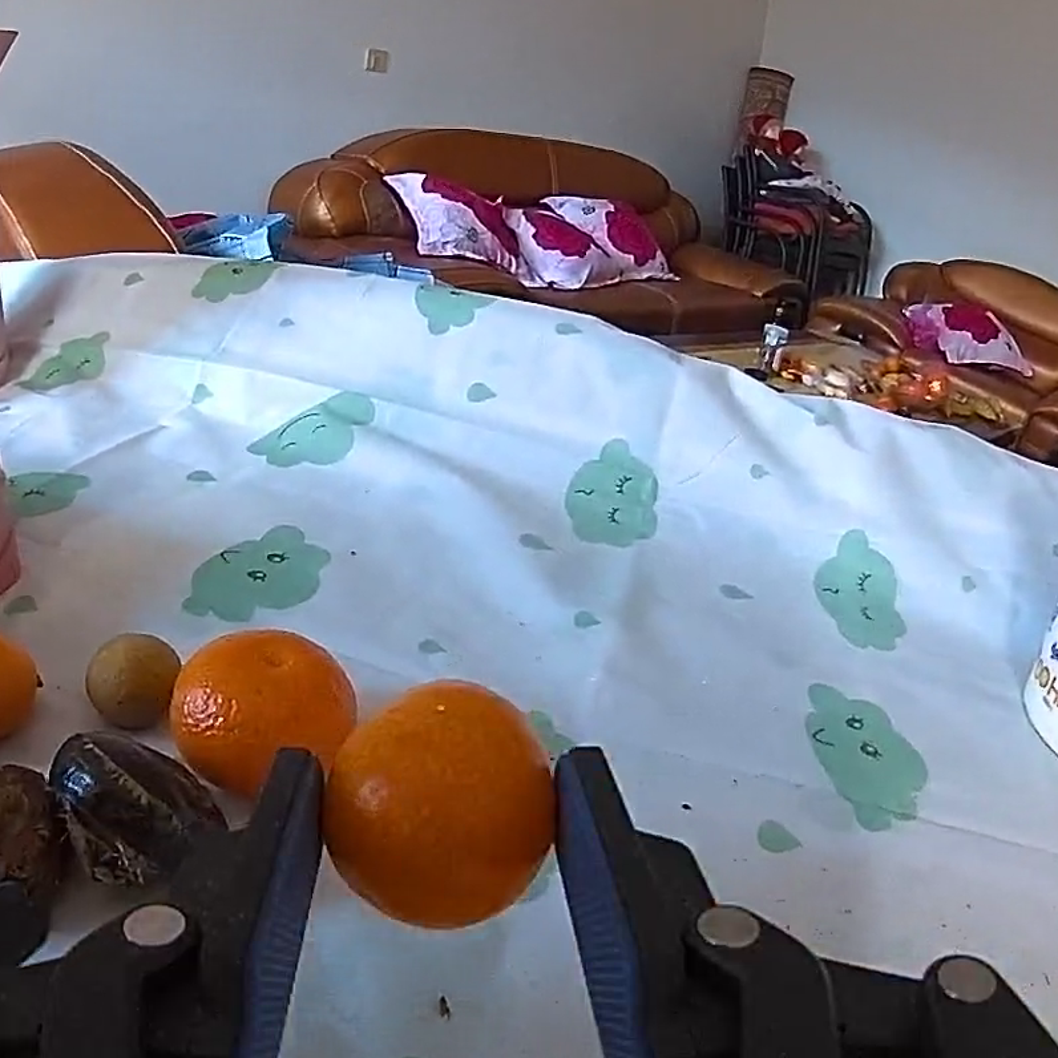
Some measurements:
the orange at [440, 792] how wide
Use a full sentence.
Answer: The real width of the orange at [440, 792] is roughly 3.5 centimeters.
